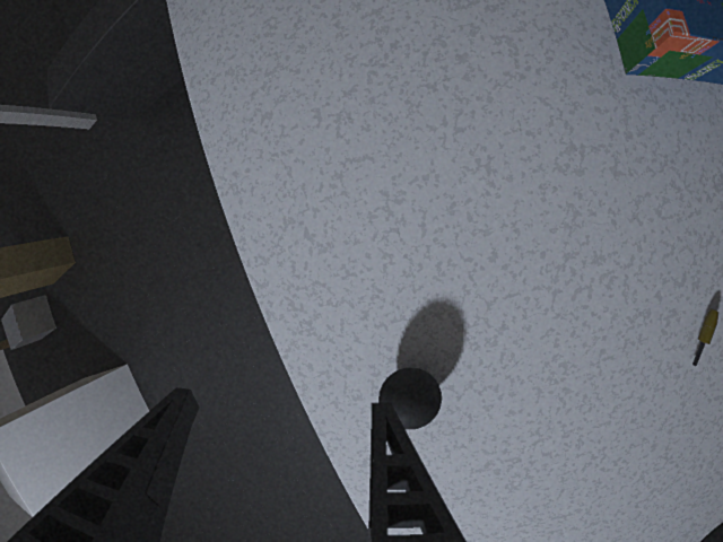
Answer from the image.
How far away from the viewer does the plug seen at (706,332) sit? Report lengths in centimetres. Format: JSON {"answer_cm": 15.8}
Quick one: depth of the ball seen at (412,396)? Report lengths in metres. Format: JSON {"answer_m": 0.197}
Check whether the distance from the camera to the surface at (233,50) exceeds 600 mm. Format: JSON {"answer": false}
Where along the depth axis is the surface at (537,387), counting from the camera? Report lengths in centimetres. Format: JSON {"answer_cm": 21.0}
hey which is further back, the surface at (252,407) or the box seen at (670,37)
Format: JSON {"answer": "surface at (252,407)"}
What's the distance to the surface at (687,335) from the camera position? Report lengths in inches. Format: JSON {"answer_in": 6.7}
